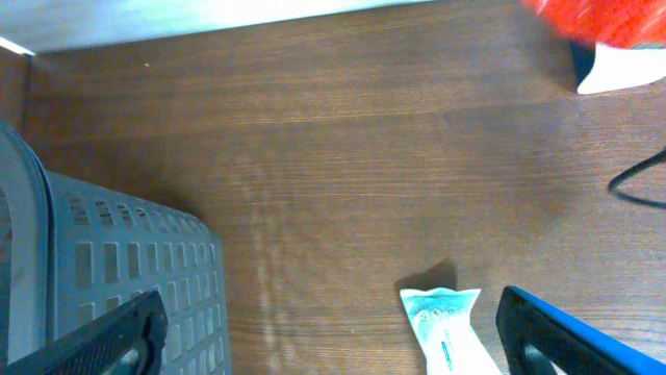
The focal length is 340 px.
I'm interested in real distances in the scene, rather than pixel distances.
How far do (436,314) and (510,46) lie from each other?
333 mm

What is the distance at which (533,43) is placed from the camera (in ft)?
1.345

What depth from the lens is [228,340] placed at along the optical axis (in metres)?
0.424

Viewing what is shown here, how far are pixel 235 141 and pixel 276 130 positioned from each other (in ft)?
0.194

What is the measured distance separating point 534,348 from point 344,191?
349mm

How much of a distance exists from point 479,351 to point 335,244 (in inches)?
7.68

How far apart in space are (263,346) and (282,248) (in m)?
0.122

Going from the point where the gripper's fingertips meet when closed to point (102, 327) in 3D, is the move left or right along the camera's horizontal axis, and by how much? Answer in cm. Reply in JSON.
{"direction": "left", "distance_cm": 4.8}

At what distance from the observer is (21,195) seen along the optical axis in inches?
6.65

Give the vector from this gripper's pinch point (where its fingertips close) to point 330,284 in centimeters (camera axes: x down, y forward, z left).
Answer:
(8.4, 31.8, 0.4)

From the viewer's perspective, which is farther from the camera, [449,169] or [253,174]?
[253,174]

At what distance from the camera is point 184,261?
0.341 metres

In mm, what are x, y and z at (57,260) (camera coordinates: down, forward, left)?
(39, 180, 149)

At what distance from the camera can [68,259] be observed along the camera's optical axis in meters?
0.191

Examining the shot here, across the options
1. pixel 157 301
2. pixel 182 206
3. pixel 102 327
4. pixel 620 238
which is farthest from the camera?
pixel 182 206

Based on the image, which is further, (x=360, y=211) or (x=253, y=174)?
(x=253, y=174)

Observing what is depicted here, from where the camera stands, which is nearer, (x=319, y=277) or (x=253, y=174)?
(x=319, y=277)

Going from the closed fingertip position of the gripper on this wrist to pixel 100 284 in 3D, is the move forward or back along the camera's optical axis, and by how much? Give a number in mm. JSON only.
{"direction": "forward", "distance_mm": 122}

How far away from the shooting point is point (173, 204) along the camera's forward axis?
1.526 feet

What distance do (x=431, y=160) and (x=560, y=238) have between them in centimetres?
16.6

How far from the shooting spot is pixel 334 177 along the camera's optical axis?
0.431m

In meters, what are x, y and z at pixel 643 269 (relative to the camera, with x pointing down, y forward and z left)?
(0.087, 0.359, -0.331)

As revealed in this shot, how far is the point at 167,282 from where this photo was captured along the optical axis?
0.987 ft

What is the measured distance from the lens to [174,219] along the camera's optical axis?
13.90 inches

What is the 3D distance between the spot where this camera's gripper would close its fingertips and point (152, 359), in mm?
49

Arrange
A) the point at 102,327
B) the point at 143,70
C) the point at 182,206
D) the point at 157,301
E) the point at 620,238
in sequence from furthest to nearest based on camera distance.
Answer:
1. the point at 143,70
2. the point at 182,206
3. the point at 620,238
4. the point at 157,301
5. the point at 102,327

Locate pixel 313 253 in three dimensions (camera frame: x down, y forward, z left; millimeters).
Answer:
(81, 422, 26)
